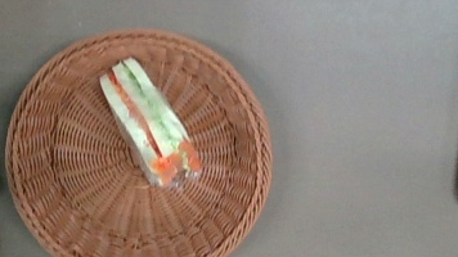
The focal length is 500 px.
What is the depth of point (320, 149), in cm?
60.9
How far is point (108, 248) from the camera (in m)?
0.585
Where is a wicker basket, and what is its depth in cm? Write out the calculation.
Position in the image: (63, 210)
Edge pixels: (5, 158), (272, 158)
Apparent size = 272 − 5 = 267 px
Real size ≈ 29.7 cm
Depth = focal length × real size / apparent size = 500 × 29.7 / 267 = 55.6 cm
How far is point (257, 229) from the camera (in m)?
0.618
